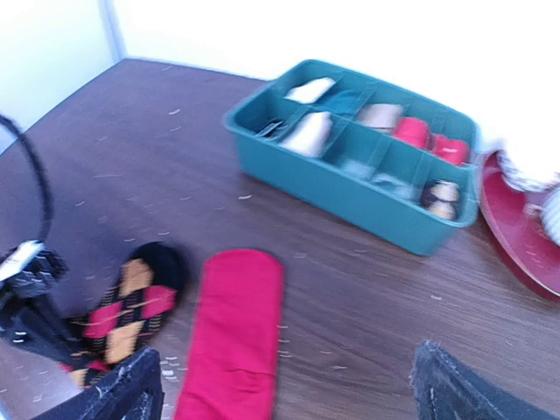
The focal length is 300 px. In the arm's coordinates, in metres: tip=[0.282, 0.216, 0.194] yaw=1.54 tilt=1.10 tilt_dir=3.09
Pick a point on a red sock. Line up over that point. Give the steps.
Red sock: at (230, 382)
Where the gripper would land: (282, 397)
Error right in the image ≈ -0.047 m
Error up in the image ≈ 0.012 m
Image right, in the arm's axes = (cos(yaw), sin(yaw)) = (cos(1.54), sin(1.54)) = (0.031, 1.000)
Image up, in the arm's axes = (-sin(yaw), cos(yaw)) = (-1.000, 0.031)
Move = error right * image right + error up * image up = -0.047 * (0.031, 1.000) + 0.012 * (-1.000, 0.031) = (-0.013, -0.047) m
Goal = tip + move = (0.282, 0.216) + (-0.013, -0.047) = (0.269, 0.169) m
Length of the move = sqrt((-0.013)^2 + (-0.047)^2) = 0.049 m
Lined up before moving (within 0.02 m)? 0.049 >= 0.02, so no
